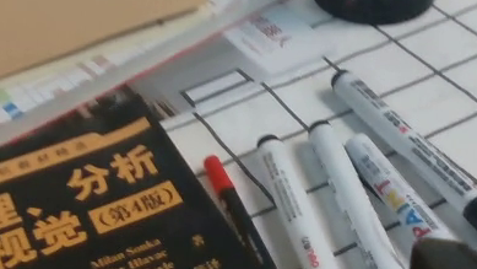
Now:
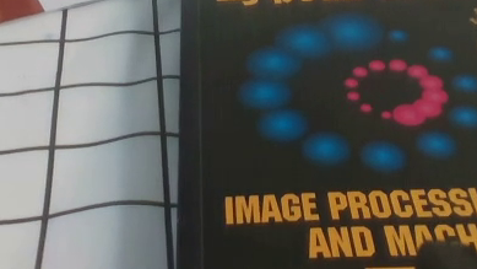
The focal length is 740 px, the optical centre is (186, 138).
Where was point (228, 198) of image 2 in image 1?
out of view
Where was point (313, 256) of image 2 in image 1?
out of view
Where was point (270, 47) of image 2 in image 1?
out of view
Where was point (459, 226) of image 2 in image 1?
out of view
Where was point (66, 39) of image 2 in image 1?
out of view
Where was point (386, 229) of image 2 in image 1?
out of view
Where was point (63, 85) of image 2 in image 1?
out of view
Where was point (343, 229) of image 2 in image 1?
out of view
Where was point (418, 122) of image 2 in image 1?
out of view
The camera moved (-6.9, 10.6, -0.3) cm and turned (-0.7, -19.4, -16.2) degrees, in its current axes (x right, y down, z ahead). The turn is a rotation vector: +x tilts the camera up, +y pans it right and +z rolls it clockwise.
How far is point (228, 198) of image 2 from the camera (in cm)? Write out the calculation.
In image 1: out of view, so can't triangulate
Depth by eye ≈ 24.7 cm
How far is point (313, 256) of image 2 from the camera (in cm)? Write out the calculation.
In image 1: out of view, so can't triangulate
Depth by eye ≈ 22.7 cm
